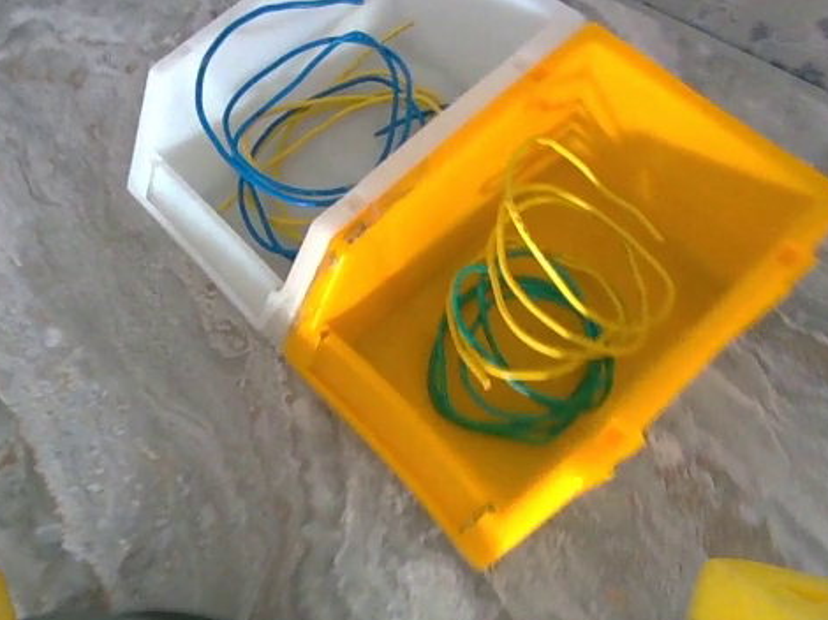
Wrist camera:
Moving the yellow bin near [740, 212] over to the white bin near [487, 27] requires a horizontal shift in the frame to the left.
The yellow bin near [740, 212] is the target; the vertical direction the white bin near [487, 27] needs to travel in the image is down.
